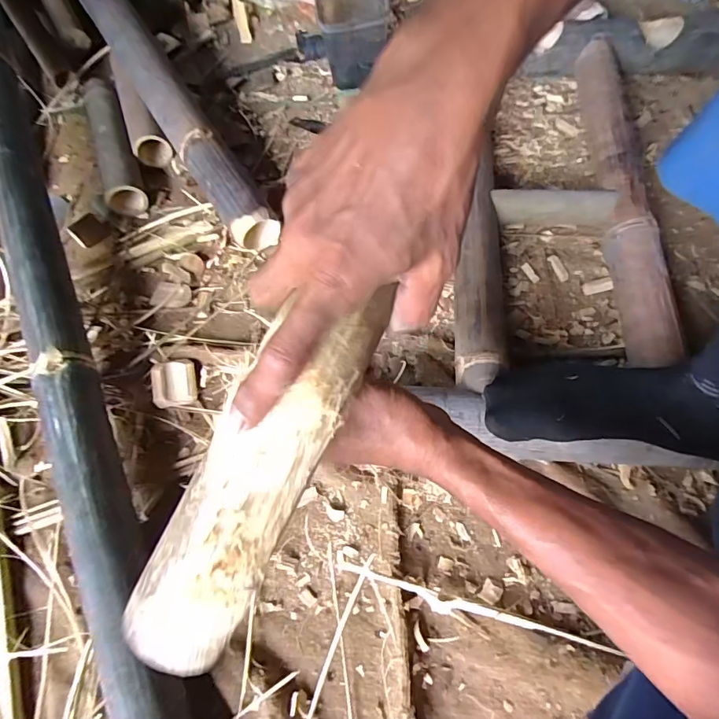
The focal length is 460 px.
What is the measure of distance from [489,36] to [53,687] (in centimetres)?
63.4

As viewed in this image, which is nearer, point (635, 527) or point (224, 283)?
point (635, 527)

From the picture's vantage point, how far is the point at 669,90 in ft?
2.441

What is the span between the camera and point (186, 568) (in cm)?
23.9

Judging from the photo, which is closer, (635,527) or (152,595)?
(152,595)

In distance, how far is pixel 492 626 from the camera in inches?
17.83

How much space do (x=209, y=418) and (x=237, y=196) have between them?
290 millimetres

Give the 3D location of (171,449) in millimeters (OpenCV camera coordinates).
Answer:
(-226, 108, 549)

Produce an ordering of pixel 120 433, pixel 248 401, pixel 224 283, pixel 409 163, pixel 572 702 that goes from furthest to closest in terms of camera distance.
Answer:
pixel 224 283 → pixel 120 433 → pixel 572 702 → pixel 248 401 → pixel 409 163

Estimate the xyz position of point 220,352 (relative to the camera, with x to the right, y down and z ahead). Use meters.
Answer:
(-0.173, -0.009, 0.573)

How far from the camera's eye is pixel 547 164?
0.696m

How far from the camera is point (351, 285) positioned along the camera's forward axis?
215mm

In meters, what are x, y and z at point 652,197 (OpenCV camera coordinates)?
(0.425, -0.234, 0.665)

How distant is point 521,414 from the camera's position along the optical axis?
1.439ft

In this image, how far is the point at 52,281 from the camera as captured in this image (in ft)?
1.807

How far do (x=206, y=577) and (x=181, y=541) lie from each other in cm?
2.3

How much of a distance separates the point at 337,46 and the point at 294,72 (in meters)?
0.136

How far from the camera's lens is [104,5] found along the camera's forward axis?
0.704m

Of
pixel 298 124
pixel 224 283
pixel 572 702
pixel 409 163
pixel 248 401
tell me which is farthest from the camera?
pixel 298 124

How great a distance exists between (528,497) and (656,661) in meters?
0.100

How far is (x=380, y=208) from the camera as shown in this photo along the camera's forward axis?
0.203m

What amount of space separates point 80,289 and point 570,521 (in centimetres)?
64.7

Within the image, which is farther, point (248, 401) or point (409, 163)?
point (248, 401)
